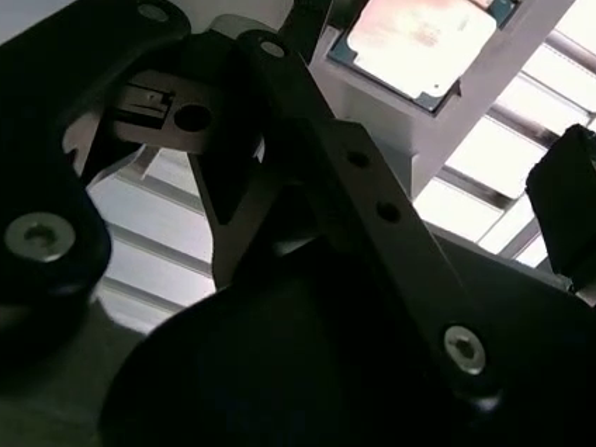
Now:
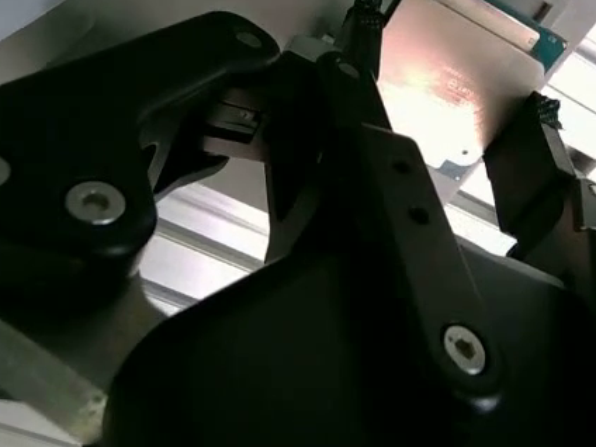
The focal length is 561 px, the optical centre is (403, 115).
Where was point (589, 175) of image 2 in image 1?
hidden
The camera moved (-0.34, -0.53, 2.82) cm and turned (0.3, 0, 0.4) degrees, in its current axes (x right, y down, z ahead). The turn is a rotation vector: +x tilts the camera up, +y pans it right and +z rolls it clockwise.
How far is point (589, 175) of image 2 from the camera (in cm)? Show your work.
Same point in image 1: hidden, so can't triangulate
Depth: about 22.4 cm
